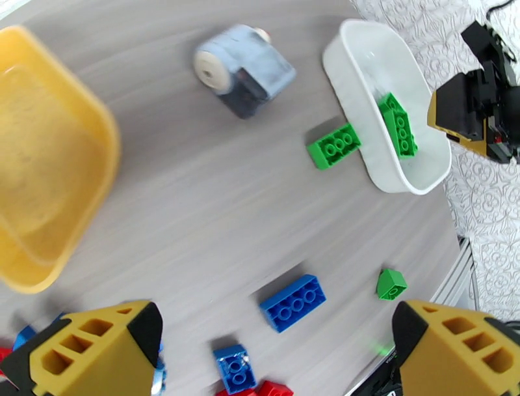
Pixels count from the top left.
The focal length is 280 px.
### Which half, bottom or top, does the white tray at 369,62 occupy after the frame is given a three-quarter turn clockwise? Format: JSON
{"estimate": "top"}

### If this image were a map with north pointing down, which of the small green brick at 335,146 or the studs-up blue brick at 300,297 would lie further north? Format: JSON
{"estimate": "the studs-up blue brick"}

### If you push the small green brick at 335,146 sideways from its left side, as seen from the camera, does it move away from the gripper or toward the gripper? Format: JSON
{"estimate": "away from the gripper"}

